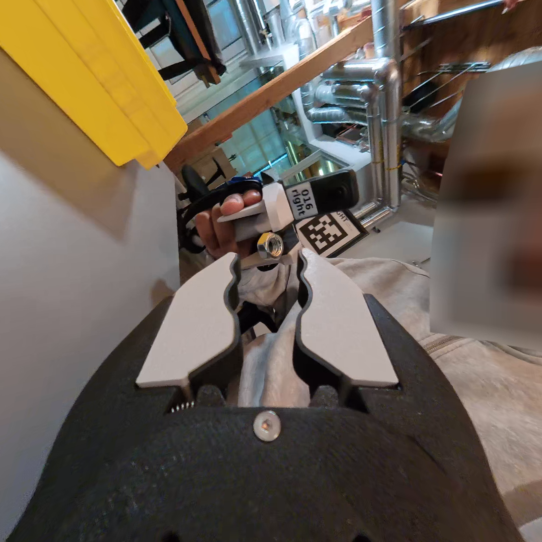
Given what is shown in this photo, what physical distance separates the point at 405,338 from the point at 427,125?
9.788 ft

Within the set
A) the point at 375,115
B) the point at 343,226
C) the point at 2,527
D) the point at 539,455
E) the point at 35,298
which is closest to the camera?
the point at 2,527

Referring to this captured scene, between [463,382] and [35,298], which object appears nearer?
[35,298]

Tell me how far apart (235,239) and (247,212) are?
67 mm

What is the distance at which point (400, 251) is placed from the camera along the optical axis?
283.0 cm

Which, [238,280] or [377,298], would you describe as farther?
[377,298]

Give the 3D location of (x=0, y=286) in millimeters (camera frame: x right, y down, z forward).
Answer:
(-125, 7, 105)

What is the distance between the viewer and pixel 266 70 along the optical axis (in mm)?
4486

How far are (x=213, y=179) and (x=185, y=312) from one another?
261.9 cm

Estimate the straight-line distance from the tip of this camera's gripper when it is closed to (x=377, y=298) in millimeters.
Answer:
263

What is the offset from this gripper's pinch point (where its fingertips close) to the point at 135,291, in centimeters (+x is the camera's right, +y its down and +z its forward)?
(-11.1, 2.6, 4.4)

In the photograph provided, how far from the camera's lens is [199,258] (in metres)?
2.757

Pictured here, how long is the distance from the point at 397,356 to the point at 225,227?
188mm

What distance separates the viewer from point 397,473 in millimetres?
43

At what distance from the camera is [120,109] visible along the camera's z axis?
24.6 centimetres

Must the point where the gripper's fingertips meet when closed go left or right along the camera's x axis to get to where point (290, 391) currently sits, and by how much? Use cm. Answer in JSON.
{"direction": "right", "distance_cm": 2.3}

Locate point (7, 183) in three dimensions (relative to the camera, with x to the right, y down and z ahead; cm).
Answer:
(-15.8, -5.3, 13.7)

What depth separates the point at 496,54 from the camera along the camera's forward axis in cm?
200.2

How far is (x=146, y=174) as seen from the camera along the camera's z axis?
0.374m

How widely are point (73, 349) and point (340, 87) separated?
349.8 centimetres

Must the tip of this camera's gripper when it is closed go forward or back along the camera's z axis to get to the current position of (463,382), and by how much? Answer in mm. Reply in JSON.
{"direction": "forward", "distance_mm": 92}

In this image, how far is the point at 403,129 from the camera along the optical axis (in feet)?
8.145

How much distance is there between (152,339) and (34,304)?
89 millimetres

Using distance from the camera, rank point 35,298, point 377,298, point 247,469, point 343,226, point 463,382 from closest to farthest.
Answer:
point 247,469 < point 35,298 < point 463,382 < point 377,298 < point 343,226

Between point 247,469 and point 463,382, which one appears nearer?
point 247,469

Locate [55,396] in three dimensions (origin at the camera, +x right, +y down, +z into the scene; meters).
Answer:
(-0.096, 0.056, 0.101)

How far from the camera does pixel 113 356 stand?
6.9cm
